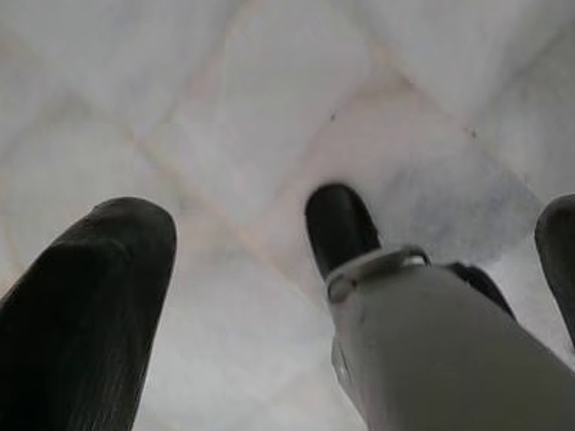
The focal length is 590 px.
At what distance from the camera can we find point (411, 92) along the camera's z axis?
0.615 m

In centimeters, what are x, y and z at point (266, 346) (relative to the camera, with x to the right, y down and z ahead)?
(-2.1, 14.7, 66.5)

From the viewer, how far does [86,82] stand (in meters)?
0.639

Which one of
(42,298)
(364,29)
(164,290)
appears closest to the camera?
(42,298)

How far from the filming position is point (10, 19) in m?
0.639

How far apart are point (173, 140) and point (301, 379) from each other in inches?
11.91

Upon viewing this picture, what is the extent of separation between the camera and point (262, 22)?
24.20 inches

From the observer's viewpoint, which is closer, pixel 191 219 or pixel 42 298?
pixel 42 298

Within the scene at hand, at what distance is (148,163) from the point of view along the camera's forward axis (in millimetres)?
646

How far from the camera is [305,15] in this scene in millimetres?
610

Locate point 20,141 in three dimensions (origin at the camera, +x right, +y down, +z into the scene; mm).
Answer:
(-291, -82, 656)

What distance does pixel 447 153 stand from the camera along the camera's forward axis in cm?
62.1

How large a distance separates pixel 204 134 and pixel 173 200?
81 mm

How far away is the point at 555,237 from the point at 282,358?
0.593 metres

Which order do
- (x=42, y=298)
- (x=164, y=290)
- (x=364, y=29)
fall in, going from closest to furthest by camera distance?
(x=42, y=298) → (x=164, y=290) → (x=364, y=29)

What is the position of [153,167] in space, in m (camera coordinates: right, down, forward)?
(-0.145, -0.053, 0.647)

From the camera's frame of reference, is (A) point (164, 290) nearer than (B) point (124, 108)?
Yes

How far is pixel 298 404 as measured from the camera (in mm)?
673

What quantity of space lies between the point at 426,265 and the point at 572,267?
6.88 inches

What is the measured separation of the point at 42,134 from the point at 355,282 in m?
0.508

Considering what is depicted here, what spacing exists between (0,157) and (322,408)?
455 mm

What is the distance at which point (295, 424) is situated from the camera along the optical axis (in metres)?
0.677
